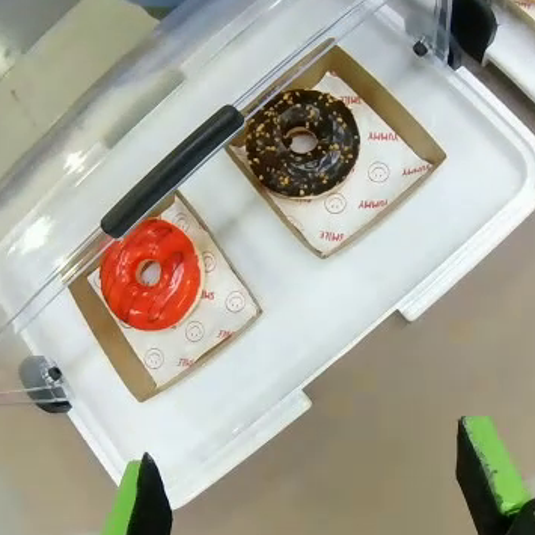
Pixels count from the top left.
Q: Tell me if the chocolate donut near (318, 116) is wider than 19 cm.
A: no
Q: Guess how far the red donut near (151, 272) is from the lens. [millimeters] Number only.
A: 443
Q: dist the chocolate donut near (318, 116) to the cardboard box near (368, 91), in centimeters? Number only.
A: 5.1
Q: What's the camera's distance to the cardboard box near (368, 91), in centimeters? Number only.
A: 43.0
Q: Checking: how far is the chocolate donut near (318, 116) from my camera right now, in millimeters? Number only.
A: 423
